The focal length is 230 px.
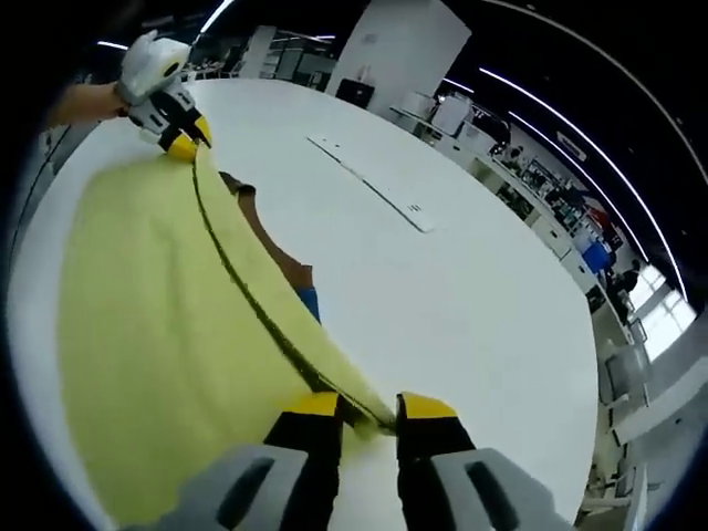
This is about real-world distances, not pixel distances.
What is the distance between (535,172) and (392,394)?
5.88 metres

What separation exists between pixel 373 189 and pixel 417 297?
17.7 cm

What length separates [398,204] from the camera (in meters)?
0.30

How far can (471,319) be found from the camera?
0.684 ft

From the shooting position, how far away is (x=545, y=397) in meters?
0.18

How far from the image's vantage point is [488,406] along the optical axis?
0.496 feet

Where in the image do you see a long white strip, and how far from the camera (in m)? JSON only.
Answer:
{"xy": [371, 185], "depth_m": 0.305}

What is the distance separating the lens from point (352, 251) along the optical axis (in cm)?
20.4

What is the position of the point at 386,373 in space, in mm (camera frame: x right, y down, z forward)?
(14, 58, 143)

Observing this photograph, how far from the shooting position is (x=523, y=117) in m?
3.60

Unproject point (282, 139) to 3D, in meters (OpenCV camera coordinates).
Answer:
(-0.138, -0.242, 0.320)

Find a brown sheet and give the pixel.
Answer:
[271, 249]

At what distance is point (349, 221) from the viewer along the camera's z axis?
0.759ft

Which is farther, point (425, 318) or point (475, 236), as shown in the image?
point (475, 236)

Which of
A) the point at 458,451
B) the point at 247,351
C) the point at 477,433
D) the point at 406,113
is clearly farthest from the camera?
the point at 406,113

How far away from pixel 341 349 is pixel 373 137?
0.53 metres

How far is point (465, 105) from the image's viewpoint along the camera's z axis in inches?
60.76

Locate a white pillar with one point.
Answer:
[389,50]

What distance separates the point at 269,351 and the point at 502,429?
186mm

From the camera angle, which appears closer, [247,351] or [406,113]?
[247,351]
